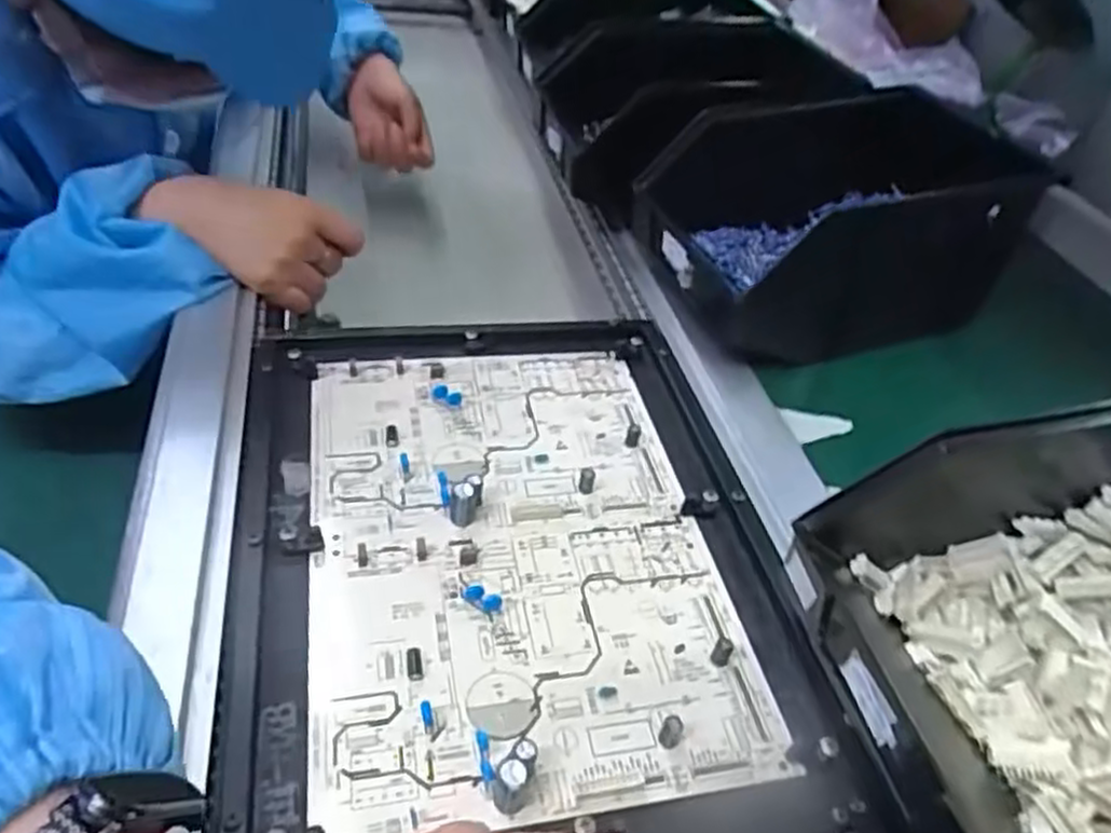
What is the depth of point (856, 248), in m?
0.49
